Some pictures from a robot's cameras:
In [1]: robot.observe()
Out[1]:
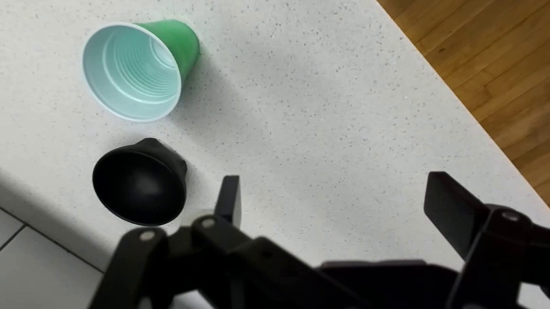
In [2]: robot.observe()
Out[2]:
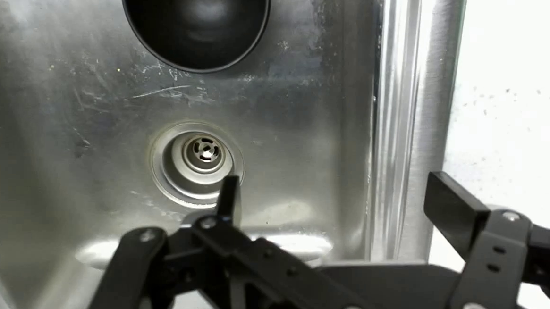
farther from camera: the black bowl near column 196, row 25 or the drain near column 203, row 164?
The drain.
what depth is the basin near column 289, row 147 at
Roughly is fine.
373 mm.
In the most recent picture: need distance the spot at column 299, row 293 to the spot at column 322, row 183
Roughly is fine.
314 mm.
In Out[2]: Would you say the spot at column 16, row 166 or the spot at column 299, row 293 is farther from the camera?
The spot at column 16, row 166.
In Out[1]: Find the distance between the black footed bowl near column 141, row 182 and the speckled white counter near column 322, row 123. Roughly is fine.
260 mm.
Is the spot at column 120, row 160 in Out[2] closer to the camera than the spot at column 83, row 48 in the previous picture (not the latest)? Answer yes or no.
No.
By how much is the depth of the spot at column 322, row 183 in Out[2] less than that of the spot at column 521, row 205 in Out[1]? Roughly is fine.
74 mm.
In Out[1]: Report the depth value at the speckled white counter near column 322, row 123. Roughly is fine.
437 mm.
